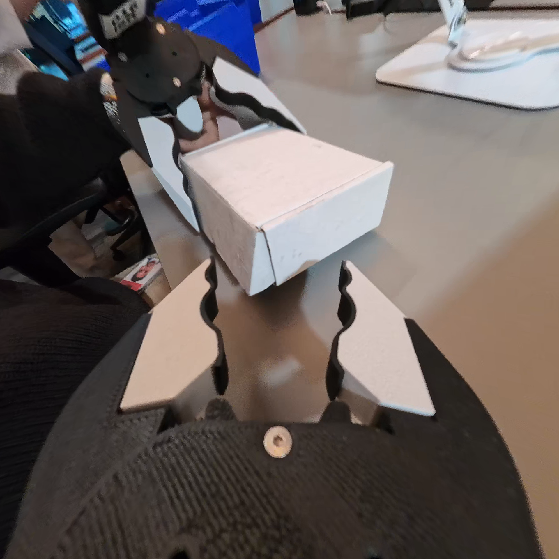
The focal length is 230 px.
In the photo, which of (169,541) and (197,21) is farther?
(197,21)

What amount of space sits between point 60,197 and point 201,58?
0.250 meters

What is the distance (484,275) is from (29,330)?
0.358 m

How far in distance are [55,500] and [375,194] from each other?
0.625 ft

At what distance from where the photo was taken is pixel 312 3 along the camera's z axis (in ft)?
1.885

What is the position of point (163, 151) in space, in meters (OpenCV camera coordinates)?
(-0.101, -0.111, 0.205)

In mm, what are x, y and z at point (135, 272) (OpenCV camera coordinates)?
(-230, -11, 375)

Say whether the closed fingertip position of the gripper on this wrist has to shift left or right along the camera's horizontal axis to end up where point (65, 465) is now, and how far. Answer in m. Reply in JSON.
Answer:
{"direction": "left", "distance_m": 0.045}

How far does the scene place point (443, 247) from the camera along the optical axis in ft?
0.588

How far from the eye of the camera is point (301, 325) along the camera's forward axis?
179mm

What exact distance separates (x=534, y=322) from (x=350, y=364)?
14.6cm

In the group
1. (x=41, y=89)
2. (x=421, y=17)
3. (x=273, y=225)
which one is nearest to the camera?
(x=273, y=225)

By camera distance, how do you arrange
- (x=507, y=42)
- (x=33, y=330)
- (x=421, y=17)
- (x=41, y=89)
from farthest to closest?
(x=421, y=17), (x=507, y=42), (x=41, y=89), (x=33, y=330)

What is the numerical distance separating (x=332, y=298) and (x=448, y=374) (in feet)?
0.381

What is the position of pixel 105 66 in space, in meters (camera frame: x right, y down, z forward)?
(-0.324, -0.398, 0.438)

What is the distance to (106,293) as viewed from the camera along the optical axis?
12.59 inches

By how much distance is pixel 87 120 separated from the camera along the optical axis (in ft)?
0.872

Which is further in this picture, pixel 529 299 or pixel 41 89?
pixel 41 89

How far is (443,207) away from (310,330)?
0.152 metres

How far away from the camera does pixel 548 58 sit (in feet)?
0.816

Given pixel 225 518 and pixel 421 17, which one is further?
pixel 421 17

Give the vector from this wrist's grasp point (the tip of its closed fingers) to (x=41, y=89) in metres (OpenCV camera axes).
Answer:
(-0.251, -0.186, 0.095)

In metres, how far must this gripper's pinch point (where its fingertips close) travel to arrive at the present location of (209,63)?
0.199

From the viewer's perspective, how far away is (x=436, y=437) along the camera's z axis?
0.054m

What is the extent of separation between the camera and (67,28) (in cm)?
147.9

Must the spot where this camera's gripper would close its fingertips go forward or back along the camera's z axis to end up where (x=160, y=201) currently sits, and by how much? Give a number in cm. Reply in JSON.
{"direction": "forward", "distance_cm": 18.0}

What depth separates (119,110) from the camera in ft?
0.638
